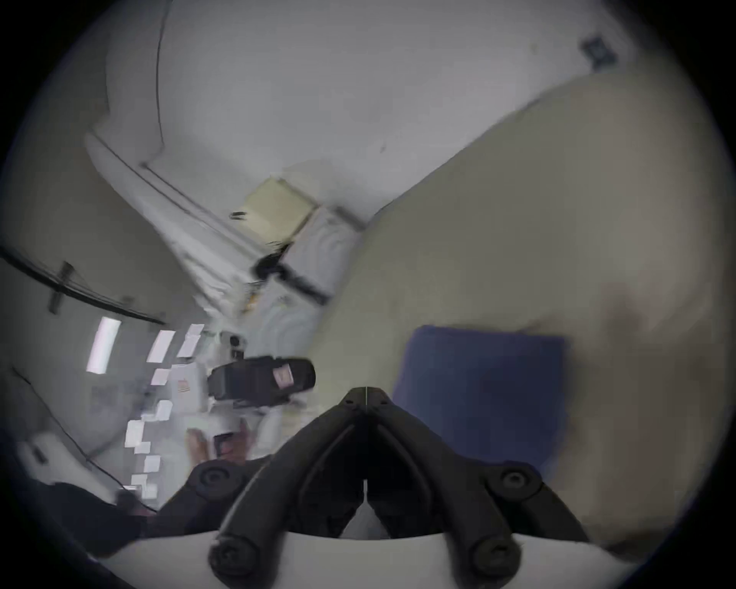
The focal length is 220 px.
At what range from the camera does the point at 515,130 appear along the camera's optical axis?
17.76 inches

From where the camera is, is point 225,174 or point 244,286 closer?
point 244,286

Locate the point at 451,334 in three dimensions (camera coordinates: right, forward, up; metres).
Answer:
(0.127, 0.312, -0.059)

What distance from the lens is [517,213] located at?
31.2 centimetres

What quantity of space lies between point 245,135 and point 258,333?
1.438 m

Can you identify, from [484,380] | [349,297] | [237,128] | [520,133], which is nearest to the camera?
[484,380]

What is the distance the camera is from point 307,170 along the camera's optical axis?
1.345 m

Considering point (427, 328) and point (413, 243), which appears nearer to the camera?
point (427, 328)

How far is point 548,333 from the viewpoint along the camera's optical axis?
182 mm

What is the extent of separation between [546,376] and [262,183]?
205.9cm

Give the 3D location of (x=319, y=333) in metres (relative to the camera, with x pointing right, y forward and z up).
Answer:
(-0.244, 1.065, -0.194)

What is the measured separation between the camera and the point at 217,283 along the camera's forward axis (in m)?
2.673

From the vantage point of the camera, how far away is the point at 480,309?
11.56 inches

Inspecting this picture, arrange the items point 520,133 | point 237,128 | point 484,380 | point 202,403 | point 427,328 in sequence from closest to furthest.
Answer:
1. point 202,403
2. point 484,380
3. point 427,328
4. point 520,133
5. point 237,128

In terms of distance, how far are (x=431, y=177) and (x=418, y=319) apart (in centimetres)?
82.6

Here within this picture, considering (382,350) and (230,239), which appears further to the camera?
(230,239)

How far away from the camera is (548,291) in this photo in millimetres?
204

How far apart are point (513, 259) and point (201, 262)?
10.237 ft

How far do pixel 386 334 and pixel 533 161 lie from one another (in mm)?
525

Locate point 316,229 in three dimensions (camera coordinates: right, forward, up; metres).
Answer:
(-0.339, 1.352, 0.429)

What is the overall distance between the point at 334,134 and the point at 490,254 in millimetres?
1195

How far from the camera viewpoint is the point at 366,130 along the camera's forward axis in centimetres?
96.9

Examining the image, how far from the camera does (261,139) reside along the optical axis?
3.878ft
